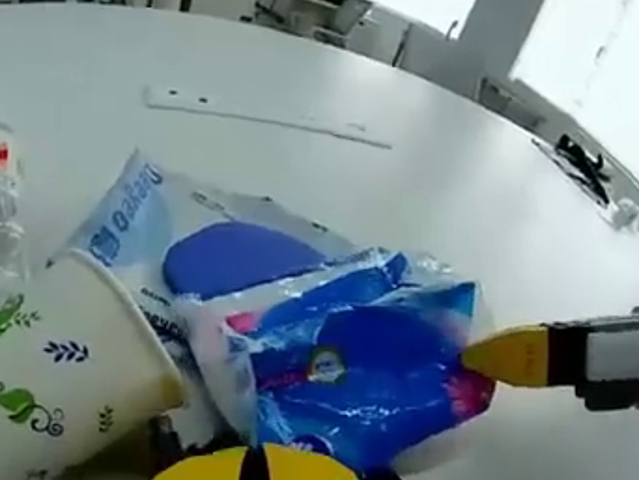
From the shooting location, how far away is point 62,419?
8.1cm

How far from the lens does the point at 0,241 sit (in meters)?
0.124

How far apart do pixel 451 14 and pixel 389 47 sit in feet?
2.352

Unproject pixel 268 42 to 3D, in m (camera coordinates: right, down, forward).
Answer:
(-0.092, -0.412, 0.739)

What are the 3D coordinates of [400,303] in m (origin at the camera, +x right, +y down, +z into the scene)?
(0.038, 0.029, 0.179)

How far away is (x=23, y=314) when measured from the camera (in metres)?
0.090

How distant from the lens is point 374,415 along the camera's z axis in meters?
0.148

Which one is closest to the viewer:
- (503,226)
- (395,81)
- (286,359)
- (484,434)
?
(286,359)

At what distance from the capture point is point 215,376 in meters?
0.137

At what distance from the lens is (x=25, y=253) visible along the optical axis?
0.172 metres

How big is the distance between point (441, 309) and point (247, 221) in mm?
127

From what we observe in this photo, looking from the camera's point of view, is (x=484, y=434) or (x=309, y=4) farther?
(x=309, y=4)

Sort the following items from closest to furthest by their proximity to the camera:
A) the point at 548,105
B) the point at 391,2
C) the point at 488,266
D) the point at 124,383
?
the point at 124,383 → the point at 488,266 → the point at 548,105 → the point at 391,2

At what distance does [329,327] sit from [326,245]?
0.329 ft

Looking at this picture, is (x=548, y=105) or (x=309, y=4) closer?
(x=548, y=105)

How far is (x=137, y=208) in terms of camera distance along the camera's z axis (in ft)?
0.675

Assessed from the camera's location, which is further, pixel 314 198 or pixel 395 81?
pixel 395 81

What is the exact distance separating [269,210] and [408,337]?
127 millimetres

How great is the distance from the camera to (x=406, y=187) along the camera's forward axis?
1.352ft

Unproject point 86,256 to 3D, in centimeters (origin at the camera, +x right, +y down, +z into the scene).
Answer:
(-7.5, 0.4, 11.2)

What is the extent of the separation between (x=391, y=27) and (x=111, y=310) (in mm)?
4098

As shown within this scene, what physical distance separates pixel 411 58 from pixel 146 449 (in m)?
1.688

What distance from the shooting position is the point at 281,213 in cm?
26.0
